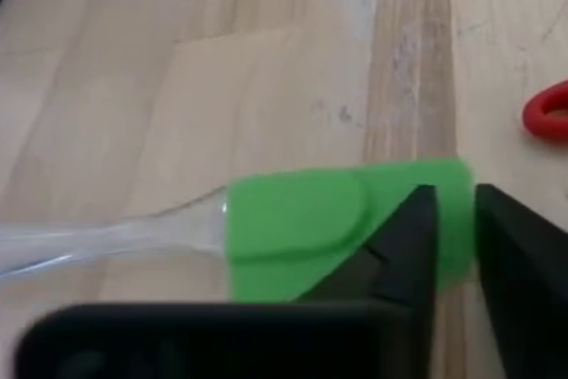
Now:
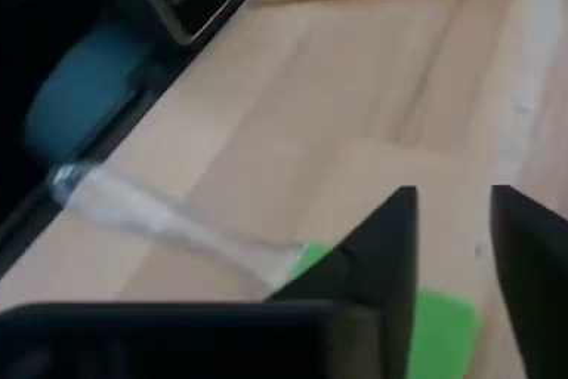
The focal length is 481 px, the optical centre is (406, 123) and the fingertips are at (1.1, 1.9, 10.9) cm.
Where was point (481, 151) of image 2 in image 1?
[327, 8]
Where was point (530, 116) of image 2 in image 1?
out of view
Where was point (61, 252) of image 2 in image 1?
out of view
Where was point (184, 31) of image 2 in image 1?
out of view
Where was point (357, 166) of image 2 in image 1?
[193, 72]
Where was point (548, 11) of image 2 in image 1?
out of view
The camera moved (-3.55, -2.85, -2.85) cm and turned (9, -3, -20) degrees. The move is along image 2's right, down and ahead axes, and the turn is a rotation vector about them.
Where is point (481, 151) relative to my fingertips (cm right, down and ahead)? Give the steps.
In image 1: (327, 8)
Lens distortion: small
Without the rotation = (327, 8) rotated by (-9, 3, 20) degrees = (384, 70)
Disparity in x = 384 - 481 = -97 px
Pixels from centre = 384 - 406 = -22 px
Depth = (focal length × move right - pixels from centre × move ahead) / disparity = (481 × (-3.55) - (-22) × (-2.85)) / (-97) = (-1707.55 - 62.7) / (-97) = -1770.25 / (-97) = 18.2 cm
Right of the camera = (x - centre x) × depth / focal length = (481 - 406) × 18.2 / 481 = 2.8 cm
Down from the camera = (y - centre y) × depth / focal length = (151 - 123) × 18.2 / 481 = 1.1 cm
From the fingertips = (right, down, depth) - fingertips = (2.8, 1.1, 18.2) - (1.1, 1.9, 10.9) = (1.7, -0.8, 7.3) cm
Between the fingers? no
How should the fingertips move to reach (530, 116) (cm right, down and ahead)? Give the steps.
In image 1: out of view, so can't triangulate
Depth by eye ≈ 19.3 cm
Right of the camera = (x - centre x) × depth / focal length = (530 - 406) × 19.3 / 481 = 5.0 cm
Down from the camera = (y - centre y) × depth / focal length = (116 - 123) × 19.3 / 481 = -0.3 cm
From the fingertips = (right, down, depth) - fingertips = (5.0, -0.3, 19.3) - (1.1, 1.9, 10.9) = (3.9, -2.2, 8.4) cm
Between the fingers? no
